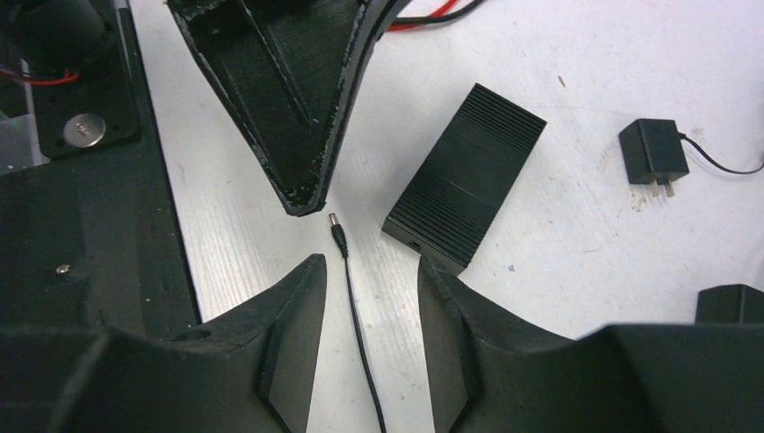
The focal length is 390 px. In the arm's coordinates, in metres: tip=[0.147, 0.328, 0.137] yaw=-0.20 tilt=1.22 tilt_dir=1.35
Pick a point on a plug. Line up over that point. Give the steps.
Plug: pixel (650, 137)
Where the gripper would land: (362, 306)
Gap right in the image ≈ 0.230 m
Gap up in the image ≈ 0.131 m
Image right, in the arm's axes = (cos(yaw), sin(yaw)) = (cos(-0.20), sin(-0.20)) = (0.980, -0.199)
Image up, in the arm's axes = (-sin(yaw), cos(yaw)) = (0.199, 0.980)
Move = gap right * image right + gap up * image up = 0.230 * (0.980, -0.199) + 0.131 * (0.199, 0.980) = (0.251, 0.083) m
Target = tip + move = (0.147, 0.328) + (0.251, 0.083) = (0.398, 0.411) m
Length of the move = sqrt(0.251^2 + 0.083^2) = 0.264 m
Lined up before the move (within 0.02 m)? 0.264 >= 0.02, so no
